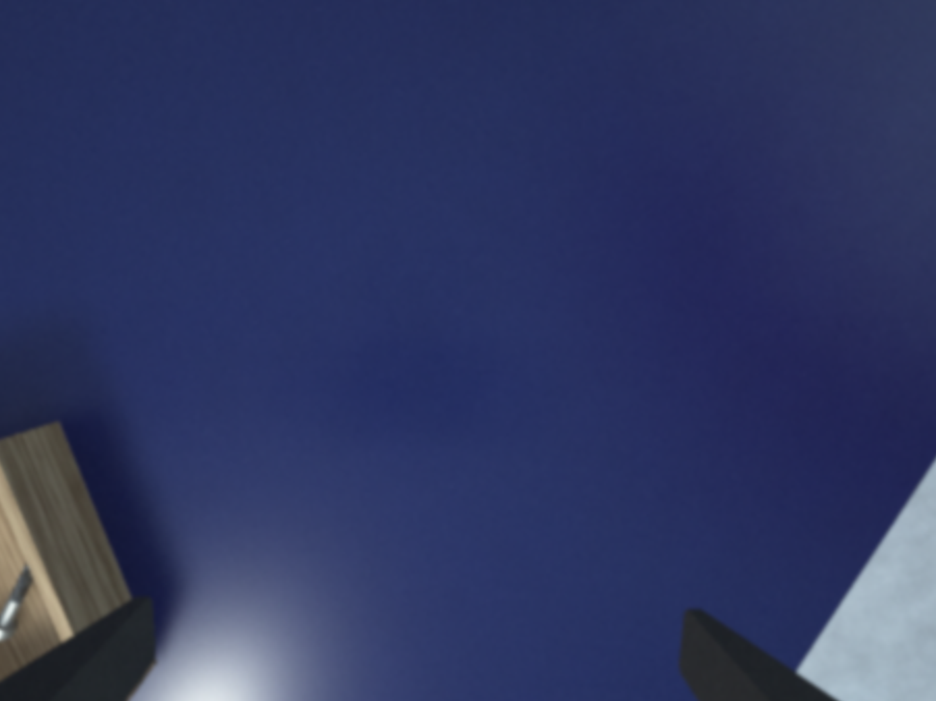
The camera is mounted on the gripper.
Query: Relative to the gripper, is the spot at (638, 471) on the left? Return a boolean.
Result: False
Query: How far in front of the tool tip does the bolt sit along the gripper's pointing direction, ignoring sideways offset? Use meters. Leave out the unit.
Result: 0.121
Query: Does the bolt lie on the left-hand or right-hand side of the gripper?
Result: left
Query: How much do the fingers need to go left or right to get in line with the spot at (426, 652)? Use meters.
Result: 0.004 right
